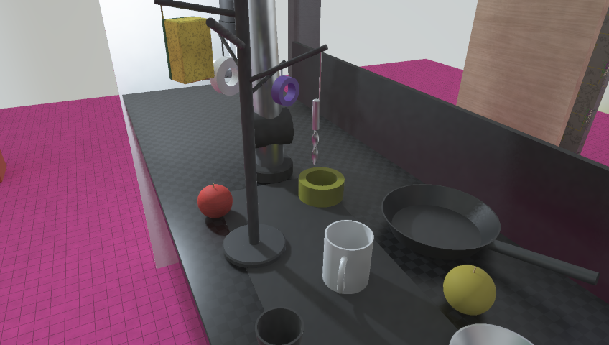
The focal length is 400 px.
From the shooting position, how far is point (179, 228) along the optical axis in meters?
0.845

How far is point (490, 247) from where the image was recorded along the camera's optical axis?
2.475 ft

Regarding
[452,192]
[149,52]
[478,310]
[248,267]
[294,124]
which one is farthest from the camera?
[149,52]

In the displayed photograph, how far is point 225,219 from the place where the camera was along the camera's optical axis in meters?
0.875

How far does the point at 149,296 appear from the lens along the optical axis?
1.915m

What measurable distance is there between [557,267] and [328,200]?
45.7 cm

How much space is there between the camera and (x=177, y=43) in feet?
1.826

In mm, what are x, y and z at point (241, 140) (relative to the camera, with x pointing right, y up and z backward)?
(-199, 101, -1251)

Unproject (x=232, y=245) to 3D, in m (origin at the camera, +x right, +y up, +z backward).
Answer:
(-0.142, -0.143, -0.775)

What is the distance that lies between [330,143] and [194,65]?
0.708 metres

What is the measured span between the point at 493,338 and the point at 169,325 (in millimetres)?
1533

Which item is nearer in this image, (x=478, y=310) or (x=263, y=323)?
(x=263, y=323)

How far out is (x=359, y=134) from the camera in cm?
154.1

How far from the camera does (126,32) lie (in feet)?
5.064

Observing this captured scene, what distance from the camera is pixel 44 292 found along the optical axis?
6.326 ft

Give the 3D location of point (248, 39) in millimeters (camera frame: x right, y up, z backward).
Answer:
(-85, 199, -595)

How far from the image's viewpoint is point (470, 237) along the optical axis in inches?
32.60

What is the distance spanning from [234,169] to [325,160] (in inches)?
10.24

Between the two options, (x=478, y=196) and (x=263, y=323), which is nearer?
(x=263, y=323)

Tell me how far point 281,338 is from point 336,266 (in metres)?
0.149

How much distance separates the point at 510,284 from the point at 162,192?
0.781m

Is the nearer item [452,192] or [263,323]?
[263,323]

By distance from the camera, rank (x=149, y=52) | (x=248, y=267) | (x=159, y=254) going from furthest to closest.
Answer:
1. (x=159, y=254)
2. (x=149, y=52)
3. (x=248, y=267)
